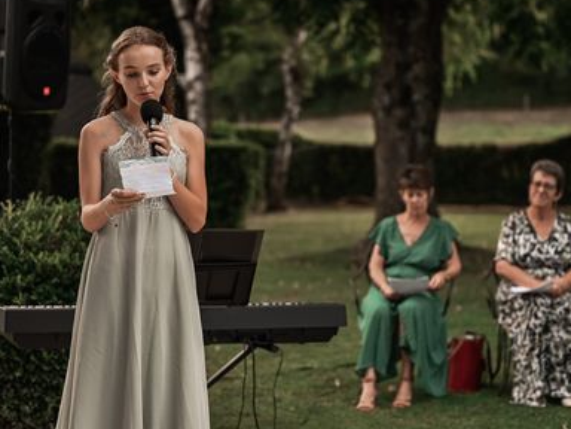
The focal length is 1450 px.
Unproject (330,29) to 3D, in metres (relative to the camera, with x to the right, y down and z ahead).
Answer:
(0.85, -3.47, 27.18)

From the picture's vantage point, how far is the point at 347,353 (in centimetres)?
1182

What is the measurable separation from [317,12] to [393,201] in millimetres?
3442

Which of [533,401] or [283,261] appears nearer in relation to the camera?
[533,401]

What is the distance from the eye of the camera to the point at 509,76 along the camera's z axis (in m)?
68.0

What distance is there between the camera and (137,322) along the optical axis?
5.10 meters

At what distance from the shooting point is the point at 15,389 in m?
7.75

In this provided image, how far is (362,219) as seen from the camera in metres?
31.6

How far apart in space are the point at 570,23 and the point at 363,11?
12.3ft

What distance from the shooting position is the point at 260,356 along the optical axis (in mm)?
11740

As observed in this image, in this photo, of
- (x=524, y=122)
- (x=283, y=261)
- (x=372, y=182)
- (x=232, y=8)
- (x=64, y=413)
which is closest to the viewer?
(x=64, y=413)

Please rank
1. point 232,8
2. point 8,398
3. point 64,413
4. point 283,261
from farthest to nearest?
point 232,8 > point 283,261 > point 8,398 > point 64,413

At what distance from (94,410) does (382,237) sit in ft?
15.3

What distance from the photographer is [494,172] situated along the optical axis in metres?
37.9

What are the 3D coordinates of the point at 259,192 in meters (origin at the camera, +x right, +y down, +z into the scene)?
(-0.47, -0.39, 26.28)

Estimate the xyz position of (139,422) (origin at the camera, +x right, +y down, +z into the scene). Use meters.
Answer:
(-0.52, 0.73, 5.11)

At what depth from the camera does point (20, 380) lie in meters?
7.71

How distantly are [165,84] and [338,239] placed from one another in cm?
1998

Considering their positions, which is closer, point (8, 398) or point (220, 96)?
point (8, 398)

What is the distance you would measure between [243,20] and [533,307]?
25.0 metres

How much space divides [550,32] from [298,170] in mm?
15227

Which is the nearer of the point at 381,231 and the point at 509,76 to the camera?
the point at 381,231

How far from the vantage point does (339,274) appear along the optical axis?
18412mm
